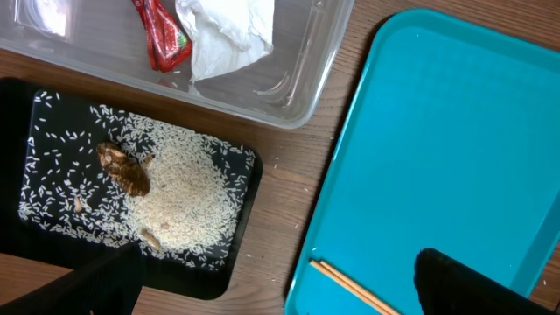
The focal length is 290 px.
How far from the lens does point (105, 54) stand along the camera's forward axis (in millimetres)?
299

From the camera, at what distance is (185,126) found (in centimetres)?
31.9

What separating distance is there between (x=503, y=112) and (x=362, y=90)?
169 millimetres

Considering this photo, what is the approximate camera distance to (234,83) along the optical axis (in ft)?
1.01

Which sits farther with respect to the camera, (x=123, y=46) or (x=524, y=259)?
(x=524, y=259)

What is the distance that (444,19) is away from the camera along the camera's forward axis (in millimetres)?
294

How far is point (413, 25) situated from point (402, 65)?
0.04 m

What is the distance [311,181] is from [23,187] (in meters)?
0.34

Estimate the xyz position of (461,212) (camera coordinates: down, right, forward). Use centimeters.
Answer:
(6.7, 22.4, 35.0)

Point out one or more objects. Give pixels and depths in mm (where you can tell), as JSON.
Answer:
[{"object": "red wrapper", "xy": [162, 39], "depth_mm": 273}, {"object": "black tray", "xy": [213, 278], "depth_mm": 353}, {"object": "clear tub", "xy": [306, 80]}]

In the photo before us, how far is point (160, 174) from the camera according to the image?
0.32 metres

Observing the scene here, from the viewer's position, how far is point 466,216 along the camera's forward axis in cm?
35.2

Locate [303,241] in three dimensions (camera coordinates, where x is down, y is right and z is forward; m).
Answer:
(0.103, 0.028, 0.354)

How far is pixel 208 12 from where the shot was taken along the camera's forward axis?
259 millimetres

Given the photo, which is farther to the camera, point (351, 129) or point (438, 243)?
point (438, 243)

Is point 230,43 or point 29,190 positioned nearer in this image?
point 230,43

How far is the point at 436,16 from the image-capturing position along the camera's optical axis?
0.29m

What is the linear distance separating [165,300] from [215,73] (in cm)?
29.4
